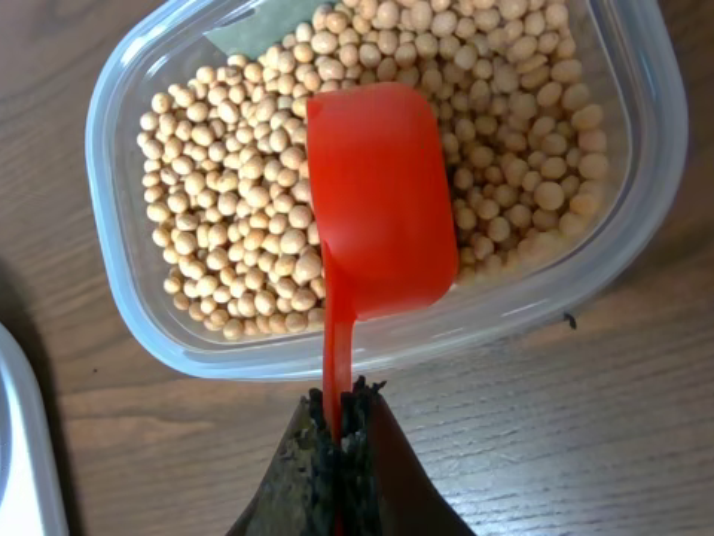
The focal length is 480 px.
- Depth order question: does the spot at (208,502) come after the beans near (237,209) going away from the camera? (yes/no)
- yes
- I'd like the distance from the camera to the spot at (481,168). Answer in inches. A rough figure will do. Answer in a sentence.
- The spot at (481,168) has a depth from the camera of 6 inches.
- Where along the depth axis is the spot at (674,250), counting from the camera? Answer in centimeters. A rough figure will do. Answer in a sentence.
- The range from the camera to the spot at (674,250) is 16 centimeters.
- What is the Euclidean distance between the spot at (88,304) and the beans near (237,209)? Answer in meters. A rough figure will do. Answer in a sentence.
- distance from the spot at (88,304) to the beans near (237,209) is roughly 0.15 meters
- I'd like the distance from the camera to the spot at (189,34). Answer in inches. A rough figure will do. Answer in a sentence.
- The depth of the spot at (189,34) is 6 inches.
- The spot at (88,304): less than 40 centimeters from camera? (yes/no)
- yes
